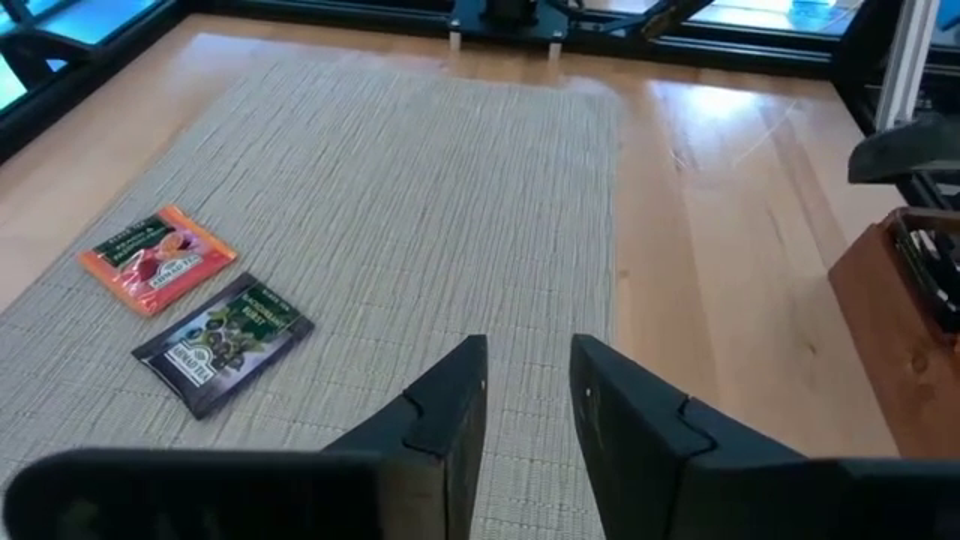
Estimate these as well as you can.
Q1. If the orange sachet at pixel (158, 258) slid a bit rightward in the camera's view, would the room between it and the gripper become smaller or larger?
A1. smaller

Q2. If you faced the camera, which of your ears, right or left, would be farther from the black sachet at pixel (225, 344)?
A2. left

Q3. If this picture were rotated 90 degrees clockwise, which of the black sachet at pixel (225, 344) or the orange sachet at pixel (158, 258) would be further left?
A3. the black sachet

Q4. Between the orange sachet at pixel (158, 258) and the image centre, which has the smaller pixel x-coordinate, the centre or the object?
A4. the object

